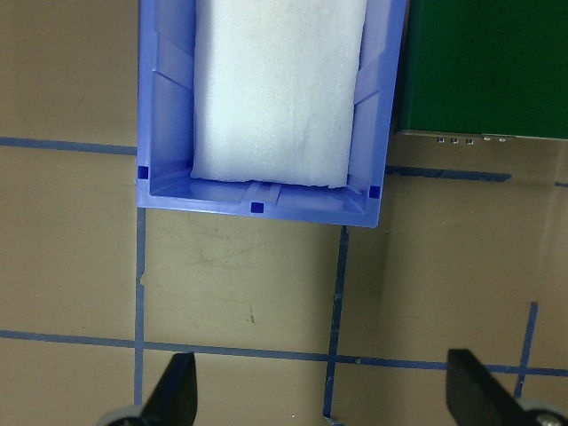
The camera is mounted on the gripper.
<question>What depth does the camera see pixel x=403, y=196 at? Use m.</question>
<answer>0.475</answer>
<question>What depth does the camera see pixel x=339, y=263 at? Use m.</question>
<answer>0.489</answer>
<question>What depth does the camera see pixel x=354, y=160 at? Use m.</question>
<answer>0.414</answer>
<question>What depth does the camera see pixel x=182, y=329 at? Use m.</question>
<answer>0.504</answer>
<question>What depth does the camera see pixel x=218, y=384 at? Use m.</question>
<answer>0.516</answer>
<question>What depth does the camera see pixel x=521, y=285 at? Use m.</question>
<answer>0.495</answer>
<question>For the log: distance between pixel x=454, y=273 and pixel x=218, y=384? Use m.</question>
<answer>0.321</answer>
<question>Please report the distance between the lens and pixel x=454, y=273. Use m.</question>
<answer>0.492</answer>
